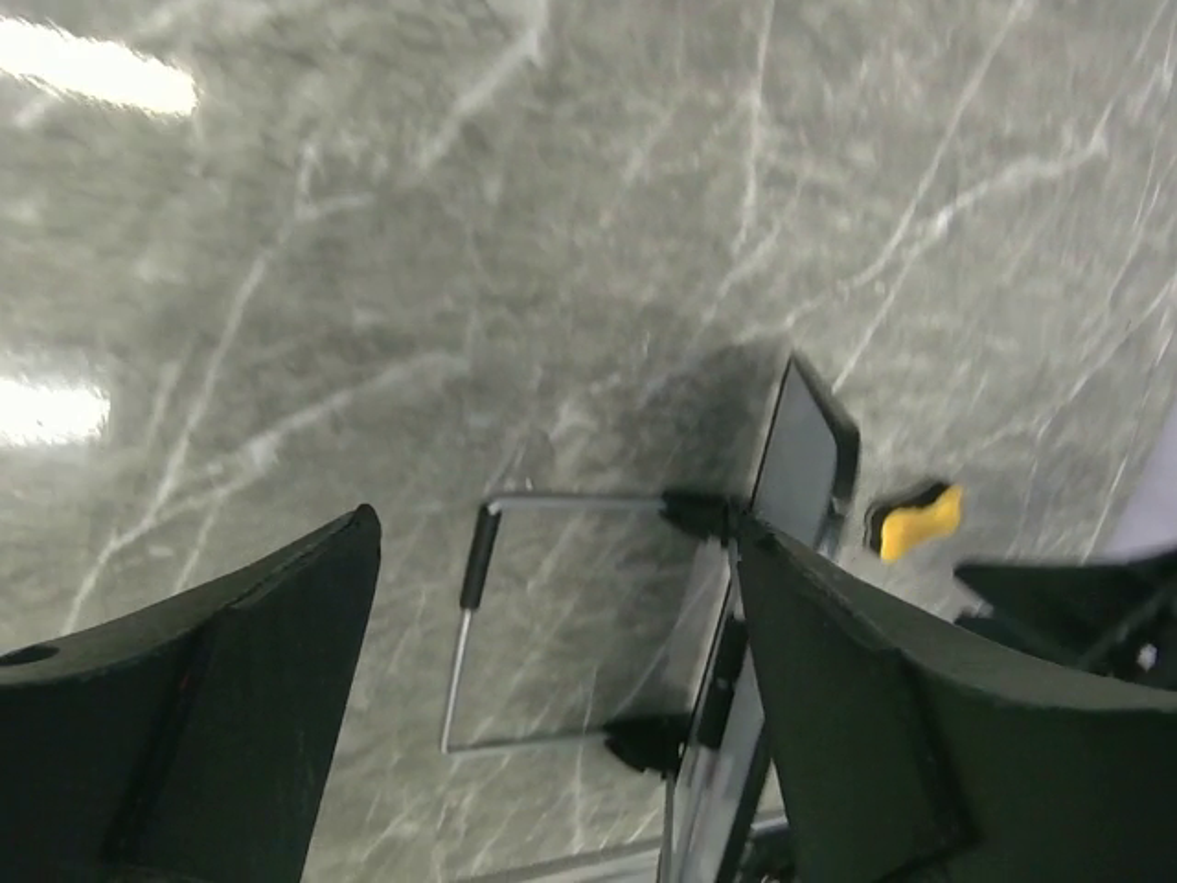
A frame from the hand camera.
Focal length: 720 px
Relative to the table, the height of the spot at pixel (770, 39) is 0.0 centimeters.
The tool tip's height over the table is 17.6 centimeters.
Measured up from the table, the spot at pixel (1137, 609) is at 15.2 centimeters.
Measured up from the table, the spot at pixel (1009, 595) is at 10.6 centimeters.
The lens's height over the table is 29.7 centimeters.
